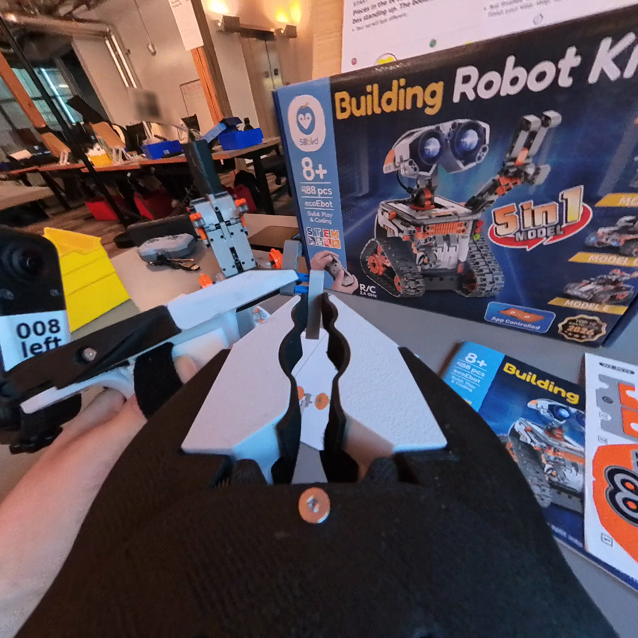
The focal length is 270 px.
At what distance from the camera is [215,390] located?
0.259 ft

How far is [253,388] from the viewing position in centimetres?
8.0

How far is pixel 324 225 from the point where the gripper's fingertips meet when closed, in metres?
0.191

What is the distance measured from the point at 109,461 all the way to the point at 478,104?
0.305 metres

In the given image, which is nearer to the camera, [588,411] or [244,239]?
[588,411]

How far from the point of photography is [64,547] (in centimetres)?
11.6

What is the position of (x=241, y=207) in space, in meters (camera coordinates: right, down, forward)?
(-0.111, -0.159, 0.380)

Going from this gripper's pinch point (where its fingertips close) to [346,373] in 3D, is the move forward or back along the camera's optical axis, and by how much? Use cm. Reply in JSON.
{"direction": "back", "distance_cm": 6.9}

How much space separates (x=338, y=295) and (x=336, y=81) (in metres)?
0.220

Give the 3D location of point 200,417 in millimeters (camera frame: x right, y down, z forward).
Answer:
(-31, 26, 71)

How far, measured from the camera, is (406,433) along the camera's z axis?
2.63 inches

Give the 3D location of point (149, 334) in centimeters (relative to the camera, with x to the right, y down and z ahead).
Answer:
(-7.8, 0.7, 12.4)

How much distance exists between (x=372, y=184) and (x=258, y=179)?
2439 millimetres

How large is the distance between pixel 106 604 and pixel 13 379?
0.435ft

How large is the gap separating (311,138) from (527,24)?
0.213m

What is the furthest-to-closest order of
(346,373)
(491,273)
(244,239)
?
(244,239)
(491,273)
(346,373)

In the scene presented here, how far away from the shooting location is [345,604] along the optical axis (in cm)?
3.9

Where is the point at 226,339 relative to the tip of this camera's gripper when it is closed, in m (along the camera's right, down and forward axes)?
(-0.047, 0.024, -0.013)

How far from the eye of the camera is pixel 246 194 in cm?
291.1

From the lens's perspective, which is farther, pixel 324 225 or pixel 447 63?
pixel 324 225

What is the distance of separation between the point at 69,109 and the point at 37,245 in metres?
7.494

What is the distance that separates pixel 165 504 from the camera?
5.4 centimetres

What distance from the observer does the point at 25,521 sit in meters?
0.112

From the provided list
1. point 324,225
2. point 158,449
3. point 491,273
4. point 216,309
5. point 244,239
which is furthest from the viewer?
point 244,239

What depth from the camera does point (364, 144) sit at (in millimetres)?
241

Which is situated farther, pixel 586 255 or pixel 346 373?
pixel 586 255

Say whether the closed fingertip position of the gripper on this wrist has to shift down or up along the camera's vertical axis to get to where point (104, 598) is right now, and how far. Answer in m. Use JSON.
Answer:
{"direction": "down", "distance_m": 0.055}
